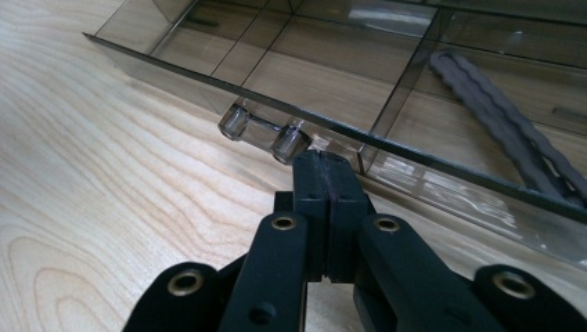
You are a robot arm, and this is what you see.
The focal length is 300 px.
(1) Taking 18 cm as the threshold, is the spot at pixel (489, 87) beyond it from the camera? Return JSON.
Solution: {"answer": false}
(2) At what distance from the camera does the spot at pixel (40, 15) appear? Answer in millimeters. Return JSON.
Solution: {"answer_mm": 255}
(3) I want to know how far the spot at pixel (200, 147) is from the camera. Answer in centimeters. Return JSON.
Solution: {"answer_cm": 13.9}
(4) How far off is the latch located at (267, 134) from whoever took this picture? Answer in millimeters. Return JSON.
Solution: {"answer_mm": 105}
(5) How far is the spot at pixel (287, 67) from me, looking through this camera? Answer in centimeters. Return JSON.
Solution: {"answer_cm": 14.4}
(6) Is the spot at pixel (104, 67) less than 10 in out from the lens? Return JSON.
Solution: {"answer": true}
